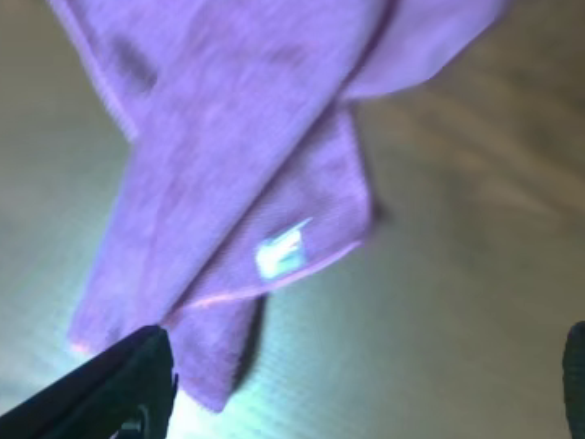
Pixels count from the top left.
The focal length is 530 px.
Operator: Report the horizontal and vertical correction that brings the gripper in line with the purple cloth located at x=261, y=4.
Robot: Left by 48 mm, up by 41 mm
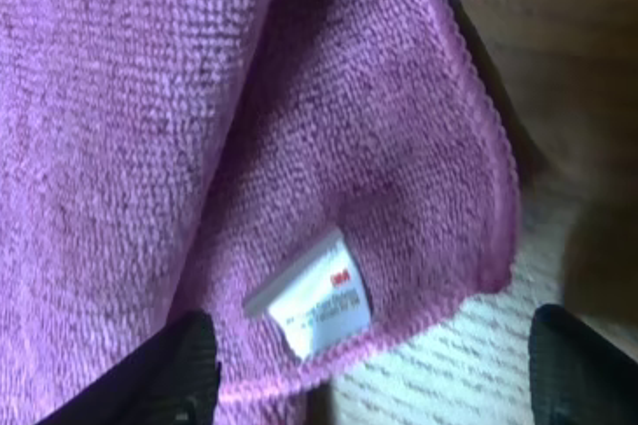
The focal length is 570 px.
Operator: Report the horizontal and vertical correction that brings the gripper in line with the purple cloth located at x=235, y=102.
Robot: Left by 24 mm, up by 35 mm
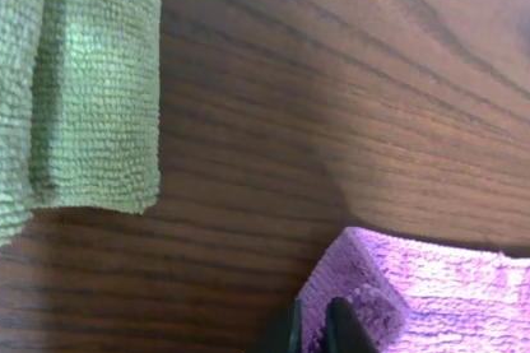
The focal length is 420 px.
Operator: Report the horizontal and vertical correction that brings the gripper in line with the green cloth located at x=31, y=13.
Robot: Left by 48 mm, up by 66 mm
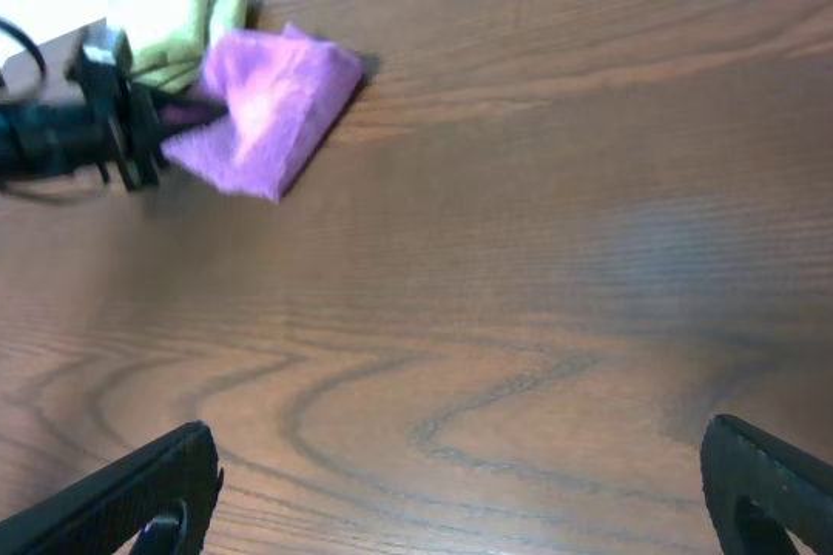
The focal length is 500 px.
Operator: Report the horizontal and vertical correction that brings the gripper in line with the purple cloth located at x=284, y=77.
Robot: Left by 140 mm, up by 49 mm
